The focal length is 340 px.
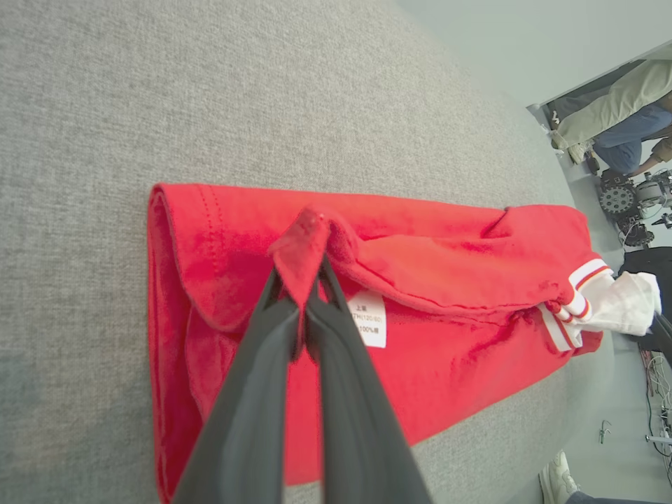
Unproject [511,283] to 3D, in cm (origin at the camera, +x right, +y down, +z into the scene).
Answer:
(11.8, 2.1, 24.9)

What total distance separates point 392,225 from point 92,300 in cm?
14.4

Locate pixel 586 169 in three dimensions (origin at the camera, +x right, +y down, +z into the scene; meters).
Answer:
(1.700, -0.568, 2.498)

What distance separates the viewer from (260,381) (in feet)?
0.205

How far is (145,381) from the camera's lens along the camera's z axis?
0.107 meters

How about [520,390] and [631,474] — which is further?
[631,474]

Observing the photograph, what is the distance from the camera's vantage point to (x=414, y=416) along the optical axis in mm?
183

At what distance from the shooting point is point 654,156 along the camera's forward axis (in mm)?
2161

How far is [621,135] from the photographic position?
209.3cm

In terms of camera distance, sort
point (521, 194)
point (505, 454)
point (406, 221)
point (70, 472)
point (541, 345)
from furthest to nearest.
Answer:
point (521, 194)
point (541, 345)
point (505, 454)
point (406, 221)
point (70, 472)

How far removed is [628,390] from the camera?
1.840 m

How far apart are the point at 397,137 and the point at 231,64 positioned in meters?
0.127

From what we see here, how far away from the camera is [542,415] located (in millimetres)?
337

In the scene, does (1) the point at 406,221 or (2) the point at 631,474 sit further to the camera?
(2) the point at 631,474

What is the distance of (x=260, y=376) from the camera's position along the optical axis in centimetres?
6.3

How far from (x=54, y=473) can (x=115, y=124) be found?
0.115m

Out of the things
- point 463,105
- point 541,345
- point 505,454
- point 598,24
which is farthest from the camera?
point 598,24

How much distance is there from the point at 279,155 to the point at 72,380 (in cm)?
12.4

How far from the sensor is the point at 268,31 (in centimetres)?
18.1

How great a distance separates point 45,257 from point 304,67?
16.4cm

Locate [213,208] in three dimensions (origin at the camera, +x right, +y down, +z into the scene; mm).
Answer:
(-46, -16, 123)

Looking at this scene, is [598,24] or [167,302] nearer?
[167,302]

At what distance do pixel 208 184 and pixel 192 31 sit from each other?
7.9 cm
